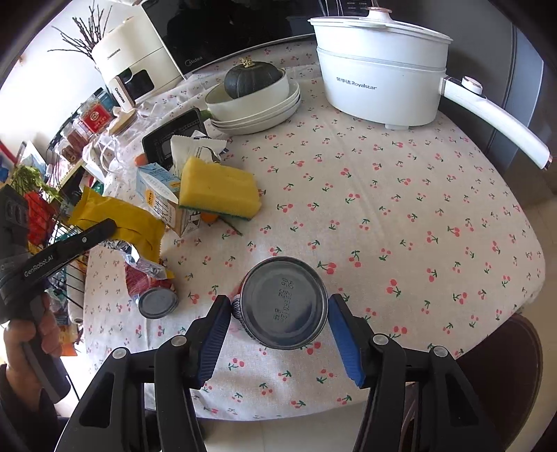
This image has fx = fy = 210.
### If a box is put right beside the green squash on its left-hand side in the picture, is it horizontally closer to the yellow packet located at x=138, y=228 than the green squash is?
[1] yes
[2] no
1

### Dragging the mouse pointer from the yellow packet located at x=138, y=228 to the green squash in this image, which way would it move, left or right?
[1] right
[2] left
1

